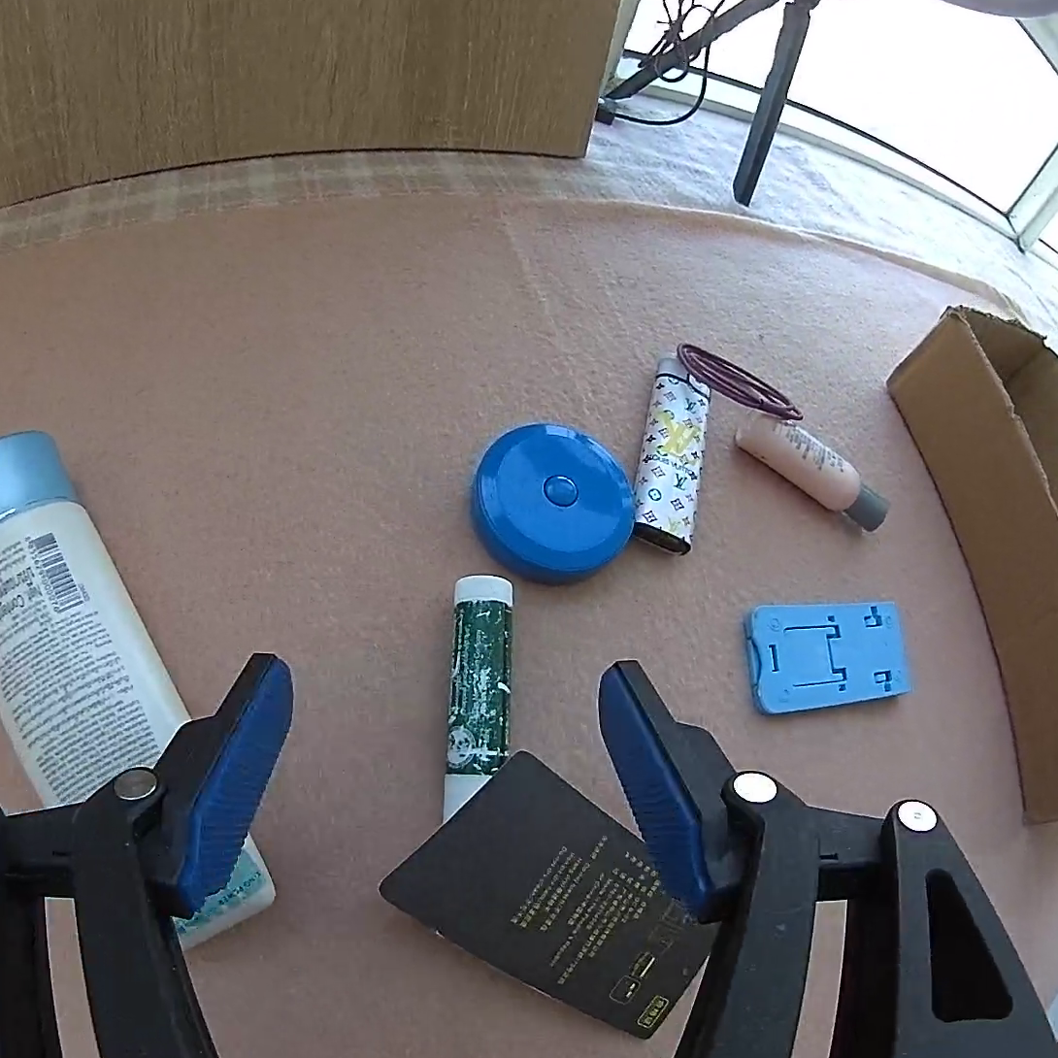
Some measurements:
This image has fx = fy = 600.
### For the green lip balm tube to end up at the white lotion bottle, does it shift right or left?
left

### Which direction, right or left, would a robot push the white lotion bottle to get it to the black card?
right

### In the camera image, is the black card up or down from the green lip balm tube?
down

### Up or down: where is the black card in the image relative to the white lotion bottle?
down

